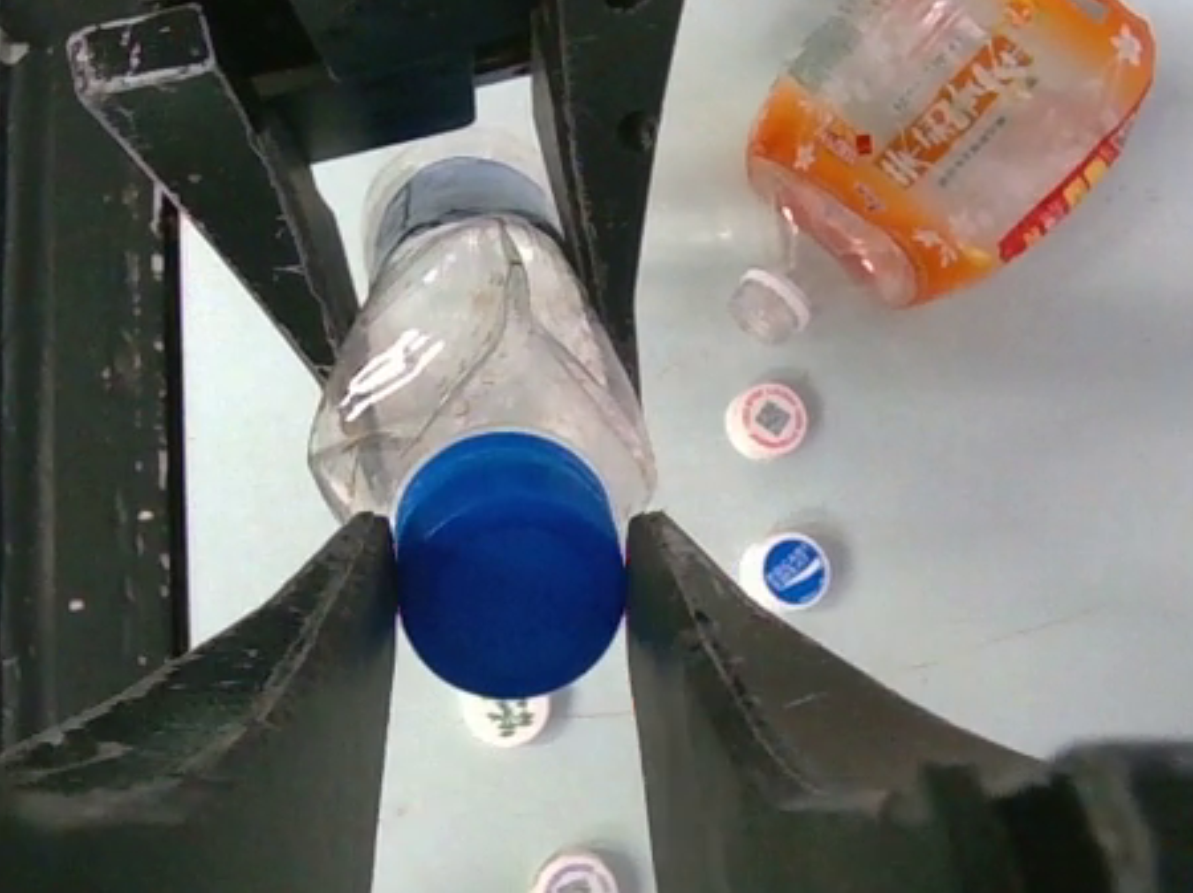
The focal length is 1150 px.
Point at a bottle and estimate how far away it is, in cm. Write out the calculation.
Position in the image: (475, 329)
Edges: (321, 486), (622, 363)
Size in pixels = √((622 − 321)² + (486 − 363)²) = 325 px
Real size ≈ 5.7 cm
Distance from the camera = focal length × real size ÷ size in pixels = 1150 × 5.7 ÷ 325 = 20.2 cm
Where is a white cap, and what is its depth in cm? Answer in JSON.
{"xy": [576, 886], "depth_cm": 39.5}
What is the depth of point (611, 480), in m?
0.179
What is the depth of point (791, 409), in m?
0.444
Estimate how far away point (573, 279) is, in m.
0.215
